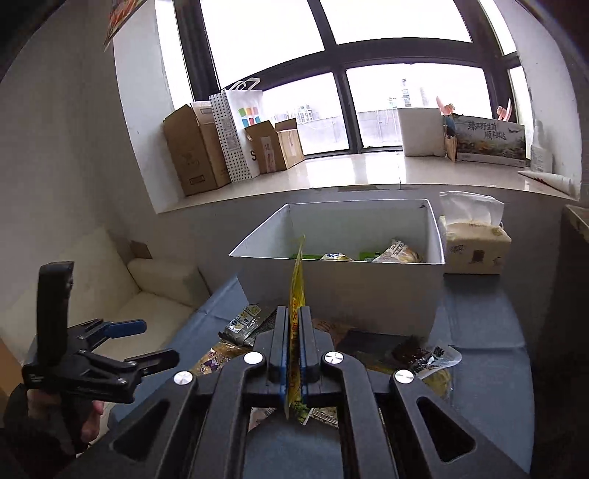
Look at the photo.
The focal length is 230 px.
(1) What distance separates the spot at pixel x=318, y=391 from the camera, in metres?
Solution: 0.062 metres
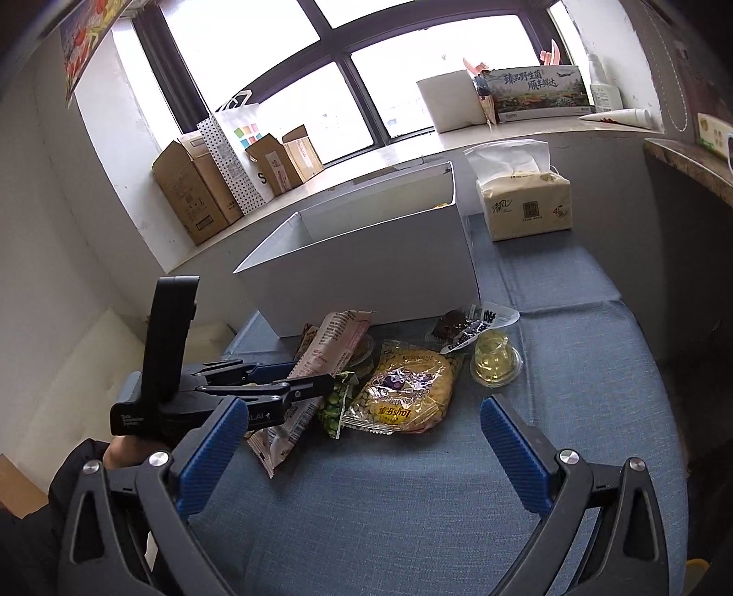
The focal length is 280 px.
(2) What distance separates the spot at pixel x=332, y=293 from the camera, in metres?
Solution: 0.321 metres
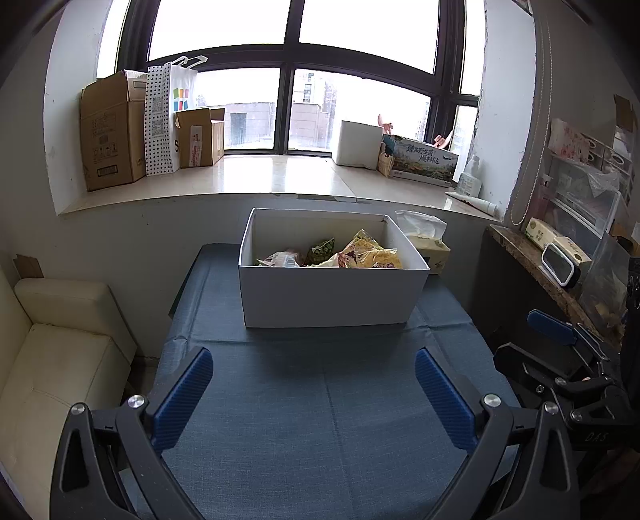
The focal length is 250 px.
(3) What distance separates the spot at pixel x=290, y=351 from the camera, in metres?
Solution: 0.356 metres
